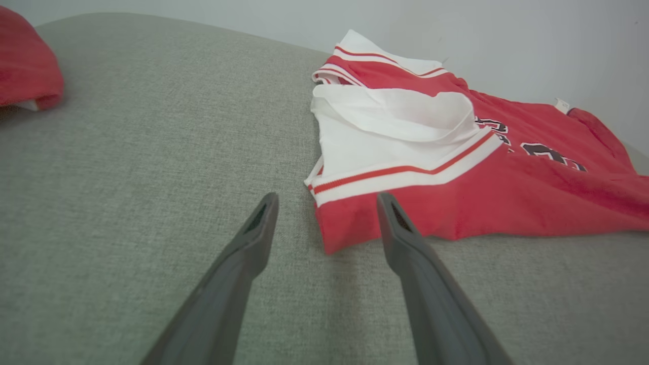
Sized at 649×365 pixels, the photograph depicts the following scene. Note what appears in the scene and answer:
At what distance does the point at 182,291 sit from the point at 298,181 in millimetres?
78

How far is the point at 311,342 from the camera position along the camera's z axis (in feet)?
0.328

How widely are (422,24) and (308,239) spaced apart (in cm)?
49.7

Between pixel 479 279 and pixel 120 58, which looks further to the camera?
pixel 120 58

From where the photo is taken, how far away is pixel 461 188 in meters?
0.150

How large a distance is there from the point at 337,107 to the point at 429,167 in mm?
76

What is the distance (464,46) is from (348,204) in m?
0.533

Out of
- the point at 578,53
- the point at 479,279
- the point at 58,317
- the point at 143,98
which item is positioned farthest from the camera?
the point at 578,53

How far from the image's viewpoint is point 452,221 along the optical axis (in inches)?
5.66

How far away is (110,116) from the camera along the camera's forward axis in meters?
0.150

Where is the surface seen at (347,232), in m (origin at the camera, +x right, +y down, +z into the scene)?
(0.012, 0.028, 0.119)

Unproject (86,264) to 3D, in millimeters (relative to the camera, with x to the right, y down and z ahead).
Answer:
(-96, 37, 97)

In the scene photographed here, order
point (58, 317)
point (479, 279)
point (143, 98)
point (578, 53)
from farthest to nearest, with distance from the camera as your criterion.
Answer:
point (578, 53) > point (143, 98) > point (479, 279) > point (58, 317)

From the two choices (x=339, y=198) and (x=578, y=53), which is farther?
(x=578, y=53)

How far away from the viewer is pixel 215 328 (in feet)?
0.183

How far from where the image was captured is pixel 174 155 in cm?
14.1

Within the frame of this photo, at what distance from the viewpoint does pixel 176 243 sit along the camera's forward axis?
11.1 cm

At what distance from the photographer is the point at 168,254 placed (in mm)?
107

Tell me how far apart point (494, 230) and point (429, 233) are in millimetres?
55

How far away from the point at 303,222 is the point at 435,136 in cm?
11.0

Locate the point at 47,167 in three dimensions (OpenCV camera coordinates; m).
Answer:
(-0.139, -0.004, 0.119)

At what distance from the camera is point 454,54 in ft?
1.624

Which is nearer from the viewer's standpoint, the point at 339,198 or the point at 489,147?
the point at 339,198
